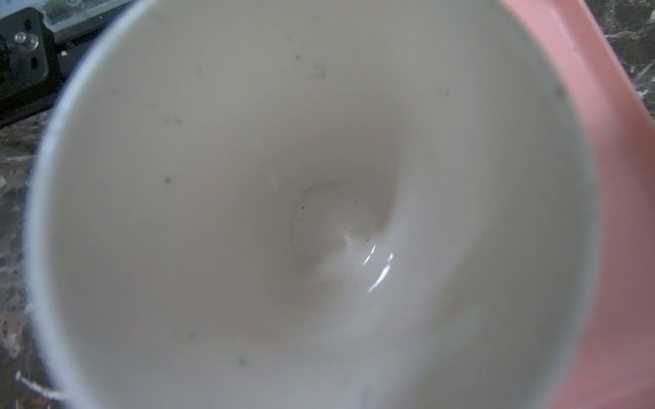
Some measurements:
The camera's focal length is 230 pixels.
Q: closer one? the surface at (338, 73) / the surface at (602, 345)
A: The surface at (338, 73), it seems.
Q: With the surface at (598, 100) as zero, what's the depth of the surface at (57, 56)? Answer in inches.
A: About 1.5 in.
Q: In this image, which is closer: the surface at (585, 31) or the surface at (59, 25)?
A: Should be the surface at (585, 31).
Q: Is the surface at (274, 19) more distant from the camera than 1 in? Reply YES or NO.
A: YES.
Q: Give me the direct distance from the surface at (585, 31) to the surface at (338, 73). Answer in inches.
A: My estimate is 8.0 in.
